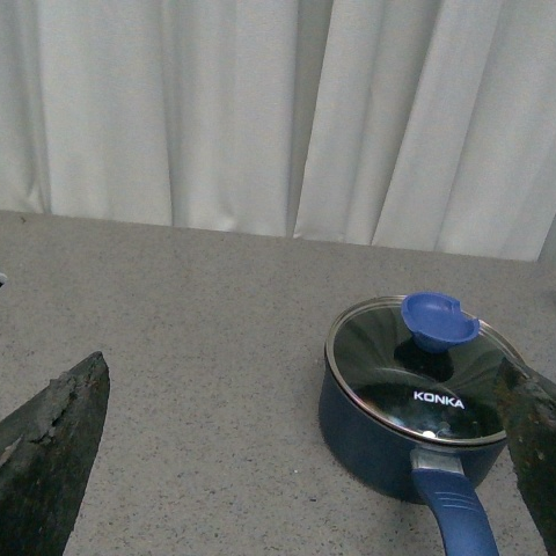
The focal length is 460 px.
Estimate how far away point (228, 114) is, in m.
0.639
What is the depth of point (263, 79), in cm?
60.4
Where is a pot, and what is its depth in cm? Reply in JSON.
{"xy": [409, 417], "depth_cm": 32.6}
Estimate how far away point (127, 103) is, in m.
0.639
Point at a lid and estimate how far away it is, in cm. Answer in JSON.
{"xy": [434, 396], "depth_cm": 34.3}
